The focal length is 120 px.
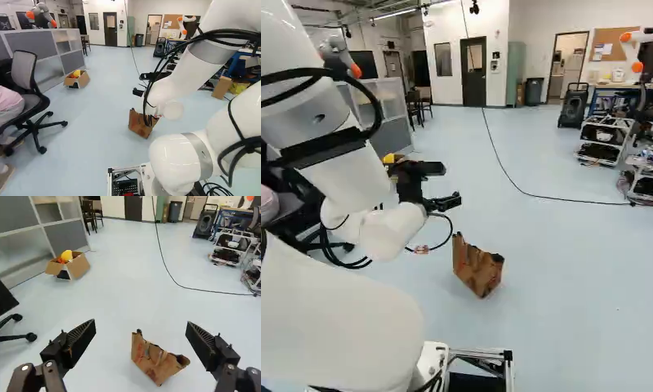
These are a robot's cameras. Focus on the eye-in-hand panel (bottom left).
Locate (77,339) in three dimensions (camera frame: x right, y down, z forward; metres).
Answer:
(-0.061, 0.052, 0.136)

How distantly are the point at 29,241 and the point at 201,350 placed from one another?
2298 mm

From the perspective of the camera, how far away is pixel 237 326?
1099mm

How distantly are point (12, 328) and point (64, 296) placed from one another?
1.802 ft

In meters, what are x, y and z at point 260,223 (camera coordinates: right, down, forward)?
(3.434, -1.882, 2.734)

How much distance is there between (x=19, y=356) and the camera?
96.3 centimetres

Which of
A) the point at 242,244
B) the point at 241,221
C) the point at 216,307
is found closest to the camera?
the point at 216,307

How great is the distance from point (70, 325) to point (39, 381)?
1.216 meters

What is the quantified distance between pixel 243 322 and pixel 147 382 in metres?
1.201

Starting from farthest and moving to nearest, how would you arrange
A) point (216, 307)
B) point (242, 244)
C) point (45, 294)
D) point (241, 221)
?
1. point (241, 221)
2. point (242, 244)
3. point (45, 294)
4. point (216, 307)

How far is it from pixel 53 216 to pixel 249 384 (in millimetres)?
2516

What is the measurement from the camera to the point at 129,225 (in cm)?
555.9

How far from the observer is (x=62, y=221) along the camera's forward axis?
2.016 meters

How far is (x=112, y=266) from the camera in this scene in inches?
86.24

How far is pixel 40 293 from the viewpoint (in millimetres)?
1601

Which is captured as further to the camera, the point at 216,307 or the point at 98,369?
the point at 216,307

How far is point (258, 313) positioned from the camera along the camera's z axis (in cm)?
121.5

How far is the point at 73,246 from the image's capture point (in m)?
2.384

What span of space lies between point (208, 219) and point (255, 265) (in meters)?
2.791

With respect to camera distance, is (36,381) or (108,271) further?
(108,271)

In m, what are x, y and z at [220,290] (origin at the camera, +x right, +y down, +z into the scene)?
(1.310, -0.051, 1.577)

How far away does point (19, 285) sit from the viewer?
1.766 metres

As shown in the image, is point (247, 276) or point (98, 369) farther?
point (247, 276)
